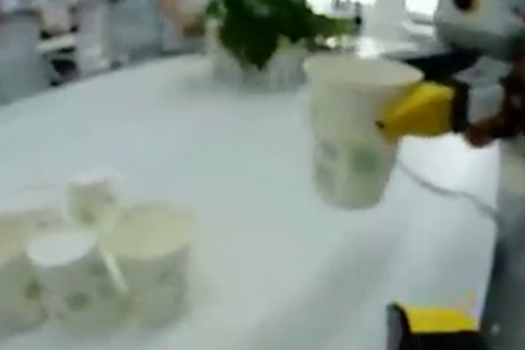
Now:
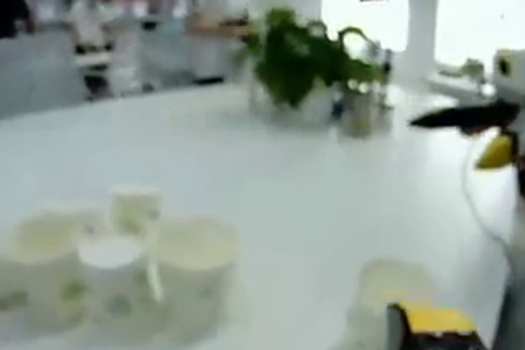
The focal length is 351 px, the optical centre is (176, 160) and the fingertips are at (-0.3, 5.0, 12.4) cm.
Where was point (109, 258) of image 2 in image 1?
[59, 255]
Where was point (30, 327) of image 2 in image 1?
out of view
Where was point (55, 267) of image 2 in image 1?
[10, 268]
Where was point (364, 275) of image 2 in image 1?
[334, 245]
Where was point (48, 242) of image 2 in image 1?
[3, 243]
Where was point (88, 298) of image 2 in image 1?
[46, 296]
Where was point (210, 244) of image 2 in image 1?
[161, 230]
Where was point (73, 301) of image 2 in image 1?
[35, 300]
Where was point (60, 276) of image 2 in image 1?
[19, 277]
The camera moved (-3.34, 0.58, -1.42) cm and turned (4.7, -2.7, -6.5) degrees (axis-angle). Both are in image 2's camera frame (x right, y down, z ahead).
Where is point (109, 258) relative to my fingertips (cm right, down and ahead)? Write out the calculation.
In image 1: (59, 255)
Lens distortion: too large to triangulate
Depth by eye ~ 25.0 cm
Right of the camera ~ -5.0 cm
Down from the camera ~ 7.3 cm
Offset = (right, down, depth) - fingertips = (-5.0, 7.3, 25.0) - (-0.3, 5.0, 12.4) = (-4.7, 2.3, 12.6) cm
If I closed now, would that point be between the fingertips? no
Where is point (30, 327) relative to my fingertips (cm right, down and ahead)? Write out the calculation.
In image 1: out of view, so can't triangulate
Depth by eye ~ 27.2 cm
Right of the camera ~ -13.3 cm
Down from the camera ~ 15.1 cm
Offset = (right, down, depth) - fingertips = (-13.3, 15.1, 27.2) - (-0.3, 5.0, 12.4) = (-13.0, 10.1, 14.8) cm
If I closed now, would that point be between the fingertips? no
